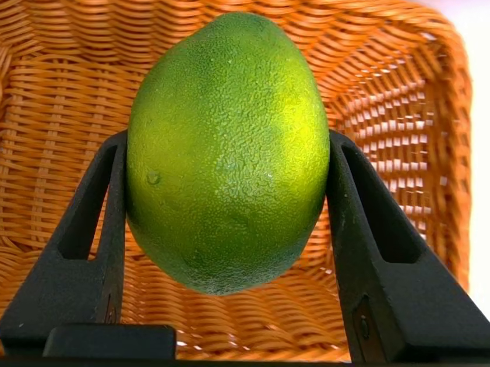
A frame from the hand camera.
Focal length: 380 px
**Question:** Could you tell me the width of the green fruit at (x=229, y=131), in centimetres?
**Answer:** 5.8 cm

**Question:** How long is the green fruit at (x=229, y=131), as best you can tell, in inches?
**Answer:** 3.3 in

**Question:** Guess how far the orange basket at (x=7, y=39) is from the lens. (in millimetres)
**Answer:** 219 mm

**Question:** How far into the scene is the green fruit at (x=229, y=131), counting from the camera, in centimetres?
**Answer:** 9.5 cm

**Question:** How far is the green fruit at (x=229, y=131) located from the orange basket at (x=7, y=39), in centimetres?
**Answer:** 18.2 cm

